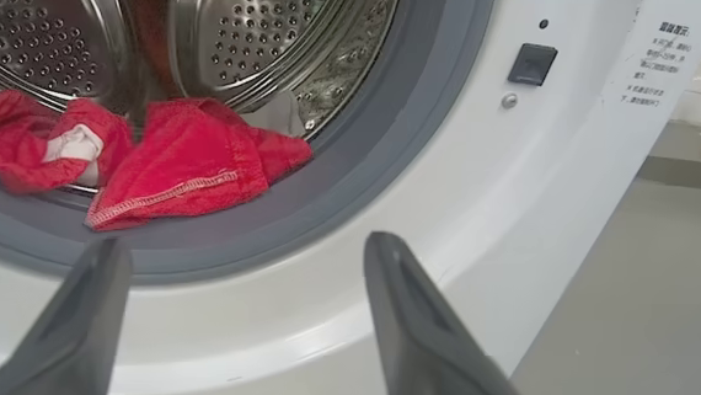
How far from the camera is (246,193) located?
1.254ft

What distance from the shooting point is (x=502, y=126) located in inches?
14.34

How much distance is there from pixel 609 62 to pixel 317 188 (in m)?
0.17

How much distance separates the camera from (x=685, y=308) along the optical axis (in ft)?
4.11

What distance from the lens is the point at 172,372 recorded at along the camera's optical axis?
1.273ft

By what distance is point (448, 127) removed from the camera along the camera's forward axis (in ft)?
1.17

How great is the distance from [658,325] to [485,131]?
94.9cm

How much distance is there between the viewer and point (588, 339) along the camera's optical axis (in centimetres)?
104.2

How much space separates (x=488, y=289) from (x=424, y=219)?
0.07m

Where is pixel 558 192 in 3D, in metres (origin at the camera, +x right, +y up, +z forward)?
(0.118, 0.003, 0.373)

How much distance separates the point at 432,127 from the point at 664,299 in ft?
3.50

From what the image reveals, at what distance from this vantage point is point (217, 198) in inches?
14.79

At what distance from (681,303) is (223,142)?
114.1cm

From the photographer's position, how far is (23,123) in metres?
0.36

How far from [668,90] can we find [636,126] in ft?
0.08

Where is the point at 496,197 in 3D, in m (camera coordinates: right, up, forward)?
(0.085, 0.000, 0.382)

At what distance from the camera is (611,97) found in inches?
13.53

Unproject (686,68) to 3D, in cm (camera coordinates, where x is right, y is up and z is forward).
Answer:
(17.0, 6.6, 33.7)
